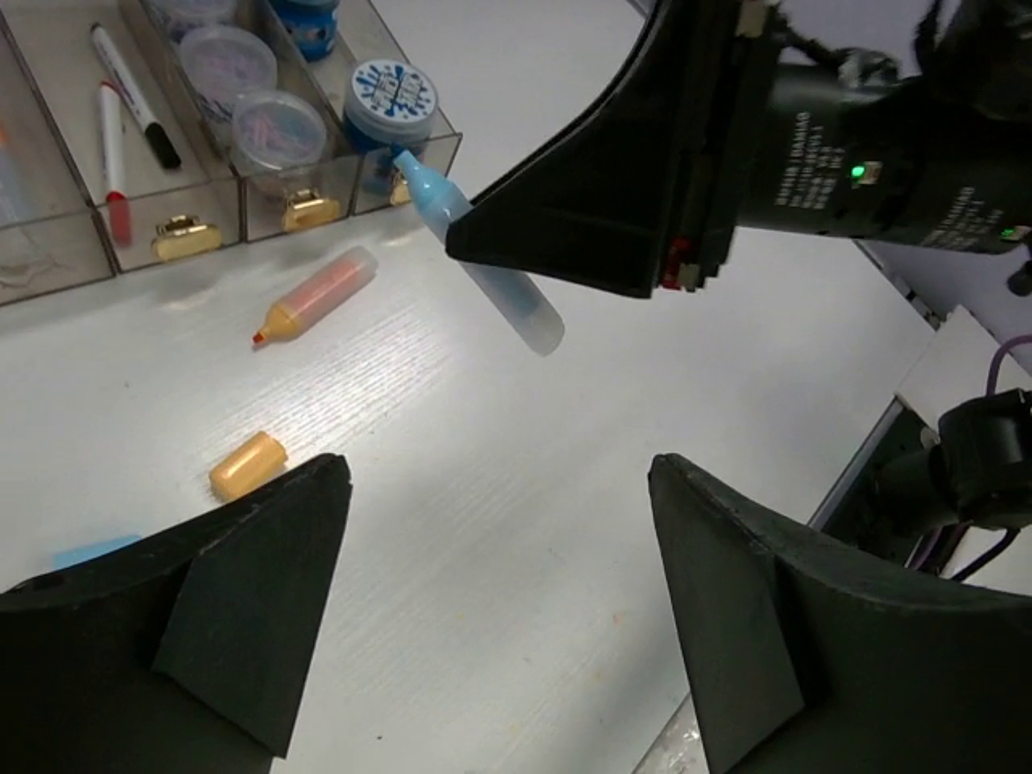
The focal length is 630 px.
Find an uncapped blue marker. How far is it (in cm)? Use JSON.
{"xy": [484, 271], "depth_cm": 26.0}
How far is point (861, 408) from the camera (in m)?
0.58
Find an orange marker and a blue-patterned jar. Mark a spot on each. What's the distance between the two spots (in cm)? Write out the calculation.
Orange marker: pixel (316, 295), depth: about 41.6 cm
Blue-patterned jar: pixel (392, 97), depth: about 43.0 cm
Offset across the image: about 14.6 cm
Depth offset = 43.0 - 41.6 = 1.4 cm
Distance = sqrt(offset across the image^2 + depth offset^2) = sqrt(14.6^2 + 1.4^2) = 14.7 cm
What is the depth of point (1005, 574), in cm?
55.7
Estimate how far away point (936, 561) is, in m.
0.54
